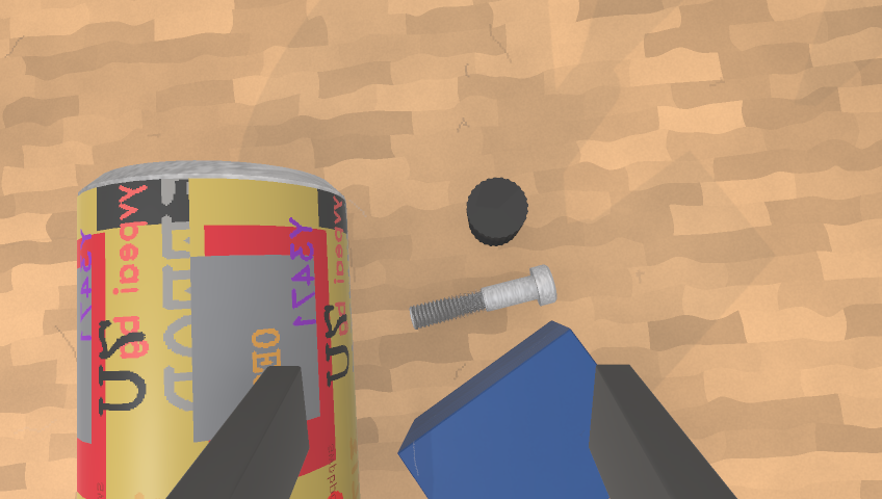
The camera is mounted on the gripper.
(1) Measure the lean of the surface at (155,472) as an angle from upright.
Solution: 89 deg.
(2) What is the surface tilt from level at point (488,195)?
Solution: 0 deg.
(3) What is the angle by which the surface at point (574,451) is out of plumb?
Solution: 90 deg.
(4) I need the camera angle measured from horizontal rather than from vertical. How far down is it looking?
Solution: 83 deg.
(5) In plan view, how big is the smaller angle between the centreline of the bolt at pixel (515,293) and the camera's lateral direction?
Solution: 14 deg.
